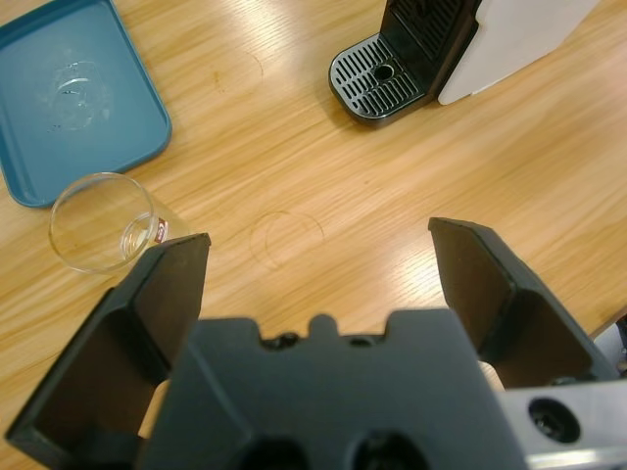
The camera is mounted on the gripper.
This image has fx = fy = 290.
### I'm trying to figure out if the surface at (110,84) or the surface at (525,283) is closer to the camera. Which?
surface at (525,283)

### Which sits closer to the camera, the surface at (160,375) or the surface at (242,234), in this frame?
surface at (160,375)

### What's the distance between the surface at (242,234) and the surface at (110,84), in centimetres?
22.3

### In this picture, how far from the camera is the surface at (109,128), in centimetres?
30.1

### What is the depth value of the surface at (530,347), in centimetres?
7.5

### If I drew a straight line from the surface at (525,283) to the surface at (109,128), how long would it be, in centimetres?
38.1

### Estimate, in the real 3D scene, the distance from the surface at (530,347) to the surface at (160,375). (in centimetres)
10.2

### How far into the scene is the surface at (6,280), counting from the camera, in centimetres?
27.3

